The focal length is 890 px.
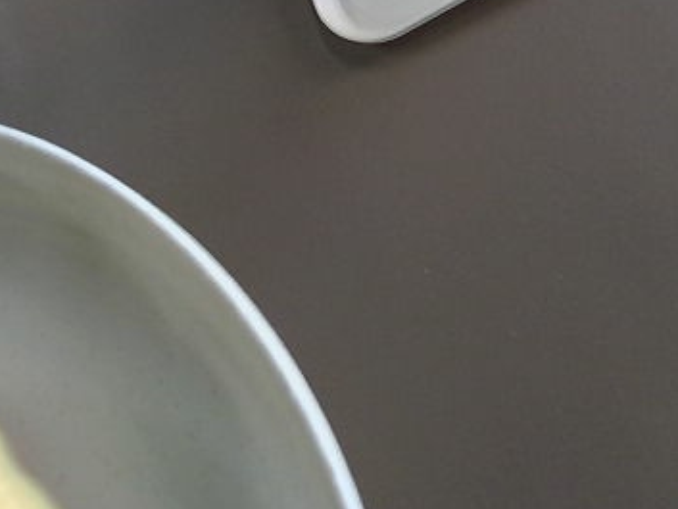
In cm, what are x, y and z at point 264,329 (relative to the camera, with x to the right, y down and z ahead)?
(-1.5, 1.5, 17.7)

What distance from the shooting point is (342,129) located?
442 millimetres

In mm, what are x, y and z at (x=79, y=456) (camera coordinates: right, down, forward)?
(-58, 45, 201)

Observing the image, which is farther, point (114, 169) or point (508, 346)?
point (114, 169)

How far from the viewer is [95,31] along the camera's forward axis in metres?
0.514

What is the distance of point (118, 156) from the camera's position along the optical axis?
1.635 feet

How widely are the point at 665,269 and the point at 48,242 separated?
0.269 m

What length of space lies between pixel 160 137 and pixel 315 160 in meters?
0.099

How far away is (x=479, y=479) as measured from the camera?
1.312ft

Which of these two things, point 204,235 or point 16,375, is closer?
point 16,375

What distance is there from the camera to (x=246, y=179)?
18.19 inches

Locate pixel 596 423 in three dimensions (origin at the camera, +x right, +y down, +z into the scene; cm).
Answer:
(10.7, 7.0, 38.2)

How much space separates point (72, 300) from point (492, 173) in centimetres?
25.2

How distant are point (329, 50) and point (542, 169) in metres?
0.127

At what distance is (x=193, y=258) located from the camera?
0.591 ft

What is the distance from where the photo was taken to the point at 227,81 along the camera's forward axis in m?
0.472

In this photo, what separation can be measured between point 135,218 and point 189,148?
303 mm

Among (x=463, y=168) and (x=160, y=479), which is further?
(x=463, y=168)

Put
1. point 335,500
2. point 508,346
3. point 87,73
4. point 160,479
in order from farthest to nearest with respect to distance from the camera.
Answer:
point 87,73, point 508,346, point 160,479, point 335,500

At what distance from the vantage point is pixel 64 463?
20.1cm

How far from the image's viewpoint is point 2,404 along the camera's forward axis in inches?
8.07

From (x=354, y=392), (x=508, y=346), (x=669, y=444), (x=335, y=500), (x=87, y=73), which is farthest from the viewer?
(x=87, y=73)

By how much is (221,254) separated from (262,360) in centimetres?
29.2
